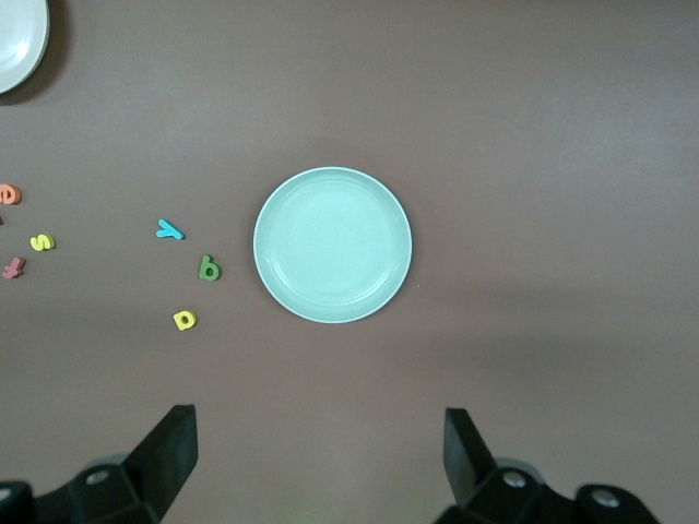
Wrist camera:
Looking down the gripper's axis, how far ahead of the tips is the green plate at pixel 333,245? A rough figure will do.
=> 40 cm along the approach axis.
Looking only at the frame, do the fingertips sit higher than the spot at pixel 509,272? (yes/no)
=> No.
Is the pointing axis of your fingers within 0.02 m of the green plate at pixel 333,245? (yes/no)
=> no
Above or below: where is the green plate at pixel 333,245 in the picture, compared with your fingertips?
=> In the picture, the green plate at pixel 333,245 is above the fingertips.
